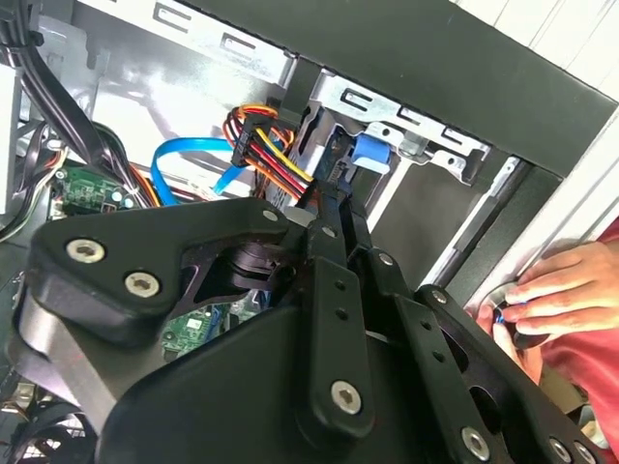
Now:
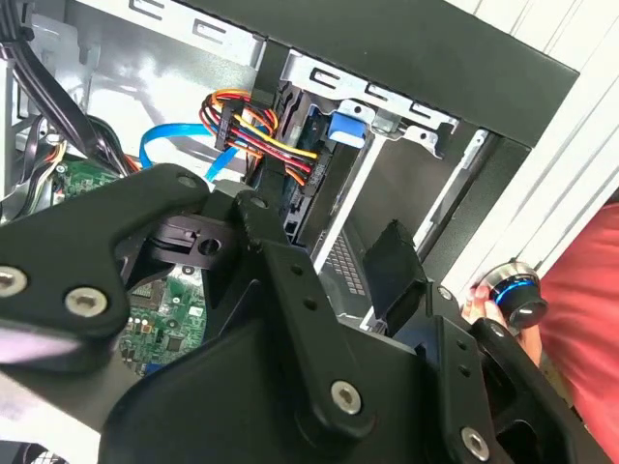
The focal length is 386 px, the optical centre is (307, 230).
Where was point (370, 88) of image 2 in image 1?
[403, 111]
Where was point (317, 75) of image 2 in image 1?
[349, 96]
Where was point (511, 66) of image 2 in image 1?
[550, 93]
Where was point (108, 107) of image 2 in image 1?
[113, 113]
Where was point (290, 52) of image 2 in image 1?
[322, 71]
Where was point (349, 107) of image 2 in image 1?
[377, 129]
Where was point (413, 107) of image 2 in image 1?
[445, 132]
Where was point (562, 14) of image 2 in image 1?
[579, 35]
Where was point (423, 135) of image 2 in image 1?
[450, 160]
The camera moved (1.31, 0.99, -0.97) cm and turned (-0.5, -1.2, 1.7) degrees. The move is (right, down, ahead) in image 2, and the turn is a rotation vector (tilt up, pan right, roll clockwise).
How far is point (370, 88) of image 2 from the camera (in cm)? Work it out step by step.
In image 1: (403, 111)
Lens distortion: small
Corrected for the turn = (403, 111) rotated by (0.5, 1.2, -1.7) degrees = (408, 104)
Parallax in x = 408 - 370 = 38 px
Pixels from centre = 408 - 307 = 101 px
Depth = (focal length × move right - pixels from centre × move ahead) / parallax = (386 × 1.31 - 101 × (-0.97)) / 38 = (505.66 - (-97.97)) / 38 = 603.63 / 38 = 15.9 cm
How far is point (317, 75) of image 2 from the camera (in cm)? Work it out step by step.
In image 1: (349, 96)
Lens distortion: small
Corrected for the turn = (349, 96) rotated by (0.5, 1.2, -1.7) degrees = (353, 91)
Parallax in x = 353 - 317 = 36 px
Pixels from centre = 353 - 307 = 46 px
Depth = (focal length × move right - pixels from centre × move ahead) / parallax = (386 × 1.31 - 46 × (-0.97)) / 36 = (505.66 - (-44.62)) / 36 = 550.28 / 36 = 15.3 cm
